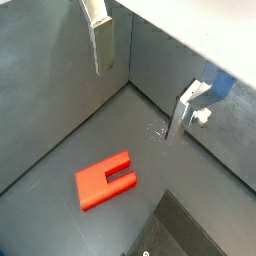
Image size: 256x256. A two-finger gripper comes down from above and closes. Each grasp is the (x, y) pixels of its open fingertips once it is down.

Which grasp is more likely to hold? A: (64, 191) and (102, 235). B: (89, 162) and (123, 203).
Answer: B

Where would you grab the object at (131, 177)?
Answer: [[101, 159], [113, 206]]

